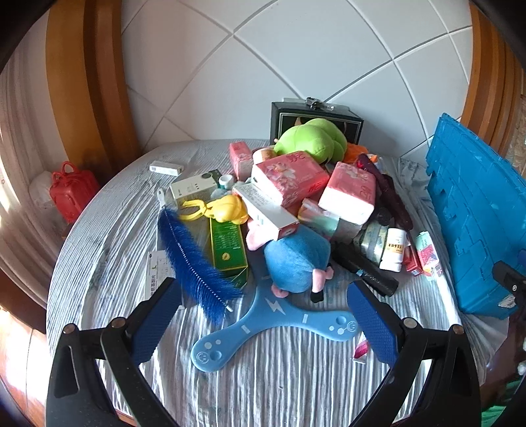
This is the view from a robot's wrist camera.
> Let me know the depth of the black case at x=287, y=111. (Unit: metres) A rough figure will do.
0.47 m
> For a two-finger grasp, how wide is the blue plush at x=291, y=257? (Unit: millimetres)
101 mm
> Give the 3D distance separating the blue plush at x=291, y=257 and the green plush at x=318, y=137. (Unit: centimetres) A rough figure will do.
25 cm
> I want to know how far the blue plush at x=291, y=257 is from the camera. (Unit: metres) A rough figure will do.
0.28 m
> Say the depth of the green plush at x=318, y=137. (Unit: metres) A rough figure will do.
0.37 m
